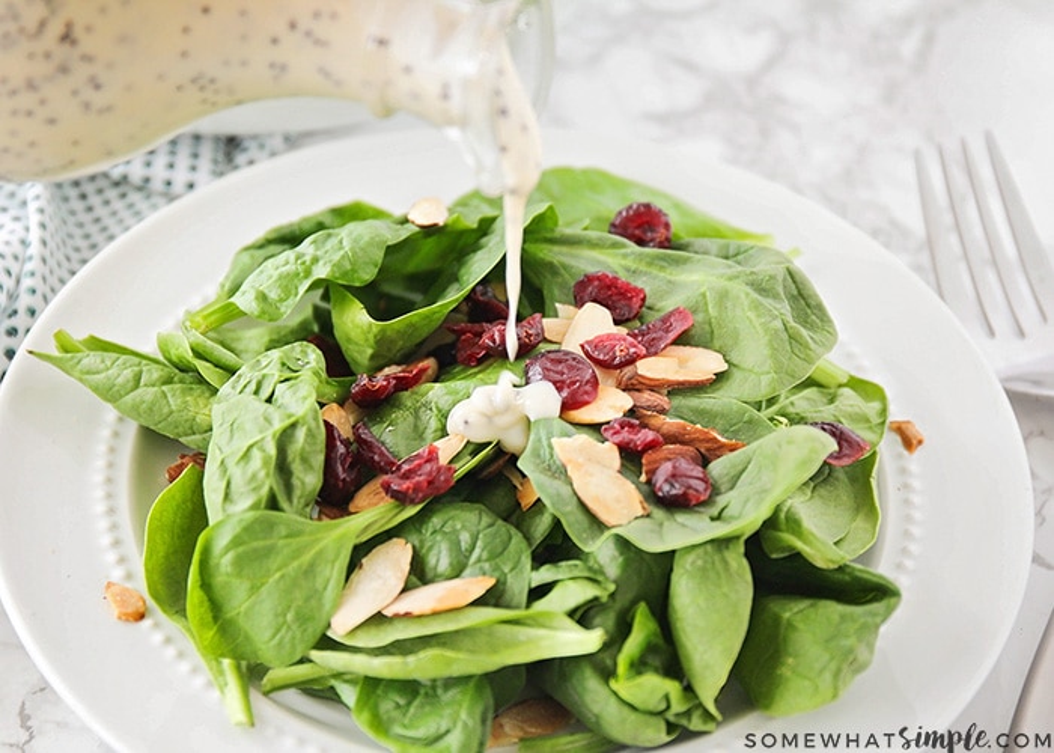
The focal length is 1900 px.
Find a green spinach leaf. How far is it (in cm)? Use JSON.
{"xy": [697, 524], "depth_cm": 29.9}
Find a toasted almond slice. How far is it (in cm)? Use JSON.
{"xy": [438, 597], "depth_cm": 29.6}
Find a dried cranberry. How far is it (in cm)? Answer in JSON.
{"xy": [494, 339], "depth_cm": 33.5}
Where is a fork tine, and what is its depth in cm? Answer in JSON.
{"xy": [996, 241], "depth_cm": 40.2}
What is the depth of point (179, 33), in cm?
28.2
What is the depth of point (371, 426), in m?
0.329
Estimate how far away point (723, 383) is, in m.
0.335
